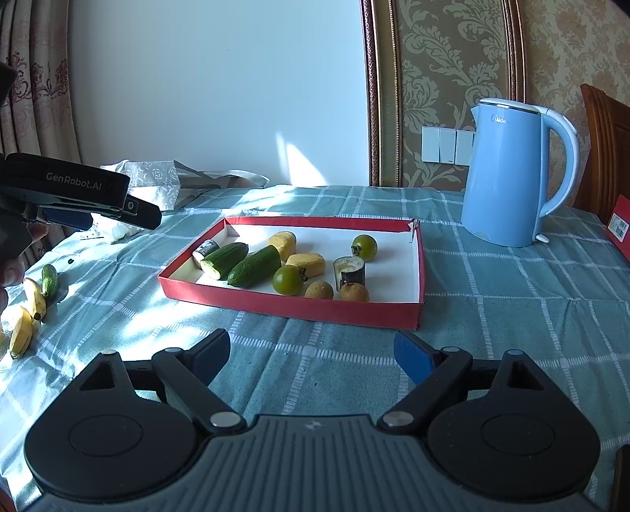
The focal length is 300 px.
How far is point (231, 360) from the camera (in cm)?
26.7
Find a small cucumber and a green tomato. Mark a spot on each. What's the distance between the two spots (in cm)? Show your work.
Small cucumber: pixel (259, 265), depth ~ 35.4 cm
Green tomato: pixel (364, 247), depth ~ 37.5 cm
Difference across the image ~ 13.3 cm
Depth difference = 37.5 - 35.4 = 2.1 cm
Straight-line distance = sqrt(difference across the image**2 + depth difference**2) = sqrt(13.3**2 + 2.1**2) = 13.5 cm
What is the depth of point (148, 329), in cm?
30.6
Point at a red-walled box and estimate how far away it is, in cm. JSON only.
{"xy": [394, 276], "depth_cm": 35.7}
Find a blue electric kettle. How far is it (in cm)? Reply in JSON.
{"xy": [506, 205], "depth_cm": 38.5}
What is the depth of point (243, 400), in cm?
22.6
